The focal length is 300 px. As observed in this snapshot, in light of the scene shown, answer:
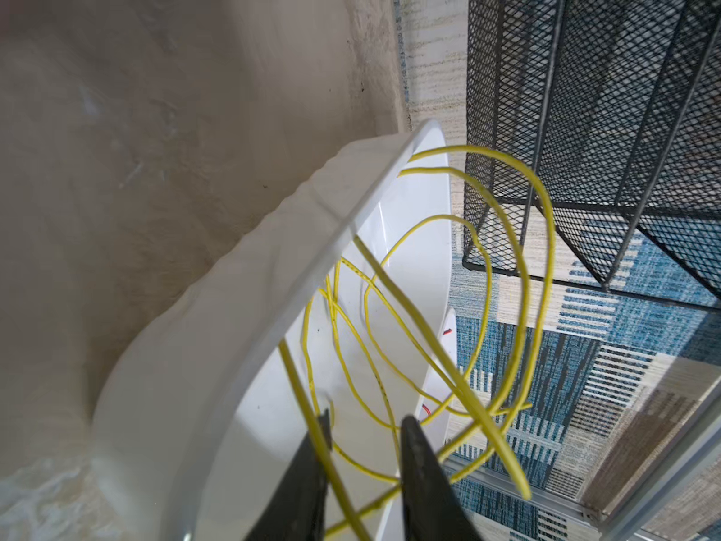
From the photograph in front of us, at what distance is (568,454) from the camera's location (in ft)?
2.123

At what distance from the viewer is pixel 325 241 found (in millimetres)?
99

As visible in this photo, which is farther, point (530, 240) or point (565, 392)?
point (565, 392)

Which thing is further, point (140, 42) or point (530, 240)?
point (530, 240)

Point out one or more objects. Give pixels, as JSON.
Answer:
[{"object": "smooth white tub", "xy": [231, 327]}]

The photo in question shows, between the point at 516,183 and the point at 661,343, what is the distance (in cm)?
30.7

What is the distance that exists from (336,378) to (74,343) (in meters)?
0.163

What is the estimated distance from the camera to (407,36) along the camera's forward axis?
30.0 centimetres

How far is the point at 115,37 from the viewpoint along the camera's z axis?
0.095 m

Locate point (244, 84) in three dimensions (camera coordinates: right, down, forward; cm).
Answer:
(-5.3, -7.9, 13.7)

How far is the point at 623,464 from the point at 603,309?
15.34 inches

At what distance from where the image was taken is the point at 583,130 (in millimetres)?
290

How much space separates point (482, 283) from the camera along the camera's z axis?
0.466 meters

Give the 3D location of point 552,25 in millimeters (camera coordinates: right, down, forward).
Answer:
(156, -186, 236)

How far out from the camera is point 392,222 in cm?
25.8

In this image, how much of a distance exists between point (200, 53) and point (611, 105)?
34.0 centimetres

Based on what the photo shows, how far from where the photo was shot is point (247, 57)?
136 millimetres

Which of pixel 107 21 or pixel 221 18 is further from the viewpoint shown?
pixel 221 18
